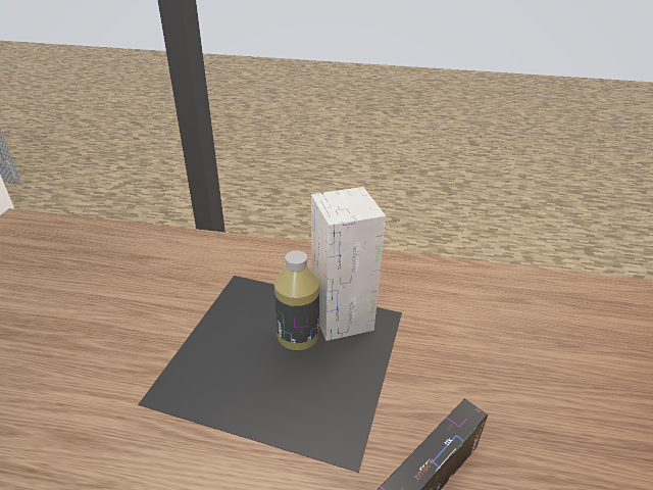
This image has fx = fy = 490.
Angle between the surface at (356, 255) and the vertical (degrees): 0°
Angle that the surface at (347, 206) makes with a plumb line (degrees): 90°
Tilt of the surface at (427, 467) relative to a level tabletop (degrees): 0°
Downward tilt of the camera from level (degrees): 36°
